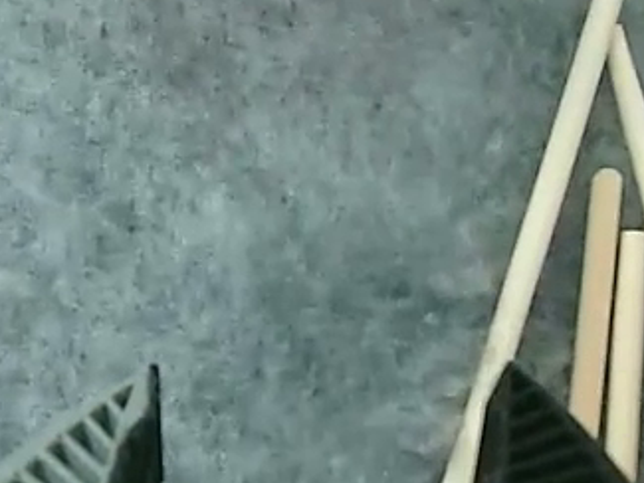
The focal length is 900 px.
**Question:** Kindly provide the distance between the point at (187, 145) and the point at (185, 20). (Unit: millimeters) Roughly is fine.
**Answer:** 24 mm

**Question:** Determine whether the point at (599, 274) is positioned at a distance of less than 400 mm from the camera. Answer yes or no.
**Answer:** yes

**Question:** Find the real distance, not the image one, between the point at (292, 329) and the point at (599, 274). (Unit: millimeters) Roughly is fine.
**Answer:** 58 mm

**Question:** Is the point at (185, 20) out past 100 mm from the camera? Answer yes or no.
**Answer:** yes

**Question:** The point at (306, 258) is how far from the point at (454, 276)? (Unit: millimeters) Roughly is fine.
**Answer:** 29 mm

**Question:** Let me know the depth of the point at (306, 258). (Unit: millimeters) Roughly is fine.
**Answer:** 174 mm

